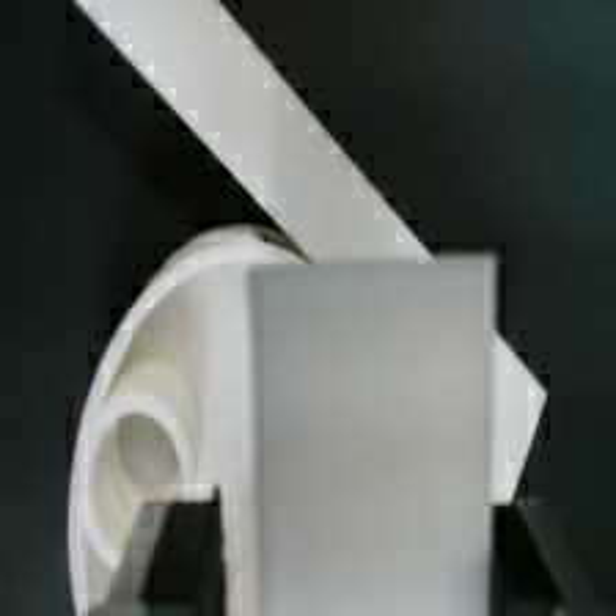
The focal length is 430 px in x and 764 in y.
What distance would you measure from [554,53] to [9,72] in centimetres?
19.0

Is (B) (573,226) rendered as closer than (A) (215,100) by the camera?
No

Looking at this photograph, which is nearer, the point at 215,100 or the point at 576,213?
the point at 215,100

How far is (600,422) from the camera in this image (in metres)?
0.183

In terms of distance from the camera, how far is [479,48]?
0.526 ft

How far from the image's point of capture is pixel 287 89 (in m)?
0.122

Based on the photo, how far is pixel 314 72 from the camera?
6.01 inches

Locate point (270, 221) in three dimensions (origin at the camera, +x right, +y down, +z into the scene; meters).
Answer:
(-0.015, -0.016, 0.155)

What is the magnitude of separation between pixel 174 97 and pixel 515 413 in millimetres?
120

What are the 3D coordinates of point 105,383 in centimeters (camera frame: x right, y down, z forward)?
(-5.8, 1.3, 12.2)

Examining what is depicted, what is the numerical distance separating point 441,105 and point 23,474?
0.545 feet

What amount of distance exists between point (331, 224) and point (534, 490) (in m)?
0.117

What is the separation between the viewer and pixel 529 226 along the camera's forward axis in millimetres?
170

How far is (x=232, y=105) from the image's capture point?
12.1 cm

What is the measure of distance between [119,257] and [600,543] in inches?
8.12

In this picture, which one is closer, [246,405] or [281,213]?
[281,213]

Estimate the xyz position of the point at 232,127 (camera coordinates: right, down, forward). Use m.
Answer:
(-0.022, -0.028, 0.121)

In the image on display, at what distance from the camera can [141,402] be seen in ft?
0.405

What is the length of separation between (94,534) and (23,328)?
0.173 feet

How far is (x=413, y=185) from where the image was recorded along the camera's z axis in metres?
0.162

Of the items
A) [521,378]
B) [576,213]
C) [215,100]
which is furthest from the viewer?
[576,213]

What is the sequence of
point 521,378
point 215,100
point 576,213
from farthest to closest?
point 576,213
point 521,378
point 215,100

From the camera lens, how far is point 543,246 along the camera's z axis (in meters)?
0.171
